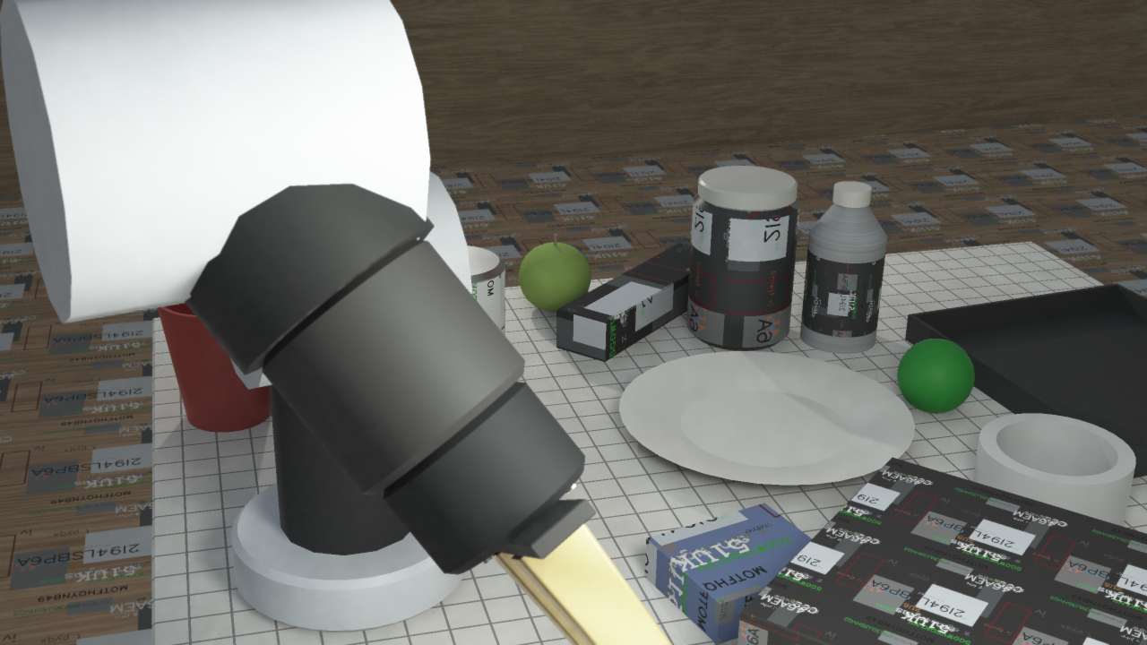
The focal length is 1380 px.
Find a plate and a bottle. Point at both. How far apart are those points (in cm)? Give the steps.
Plate: pixel (766, 417), depth ≈ 102.8 cm
Bottle: pixel (844, 274), depth ≈ 111.9 cm
Gap across the image ≈ 13.4 cm
Depth gap = 111.9 - 102.8 = 9.1 cm
Total distance = sqrt(gap across the image^2 + depth gap^2) = sqrt(13.4^2 + 9.1^2) = 16.2 cm
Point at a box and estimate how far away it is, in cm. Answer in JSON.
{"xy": [721, 564], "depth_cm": 80.1}
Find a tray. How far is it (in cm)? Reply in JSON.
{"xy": [1057, 356], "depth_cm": 114.2}
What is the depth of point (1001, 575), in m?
0.698
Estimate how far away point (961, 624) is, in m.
0.659
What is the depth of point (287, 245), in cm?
43.5
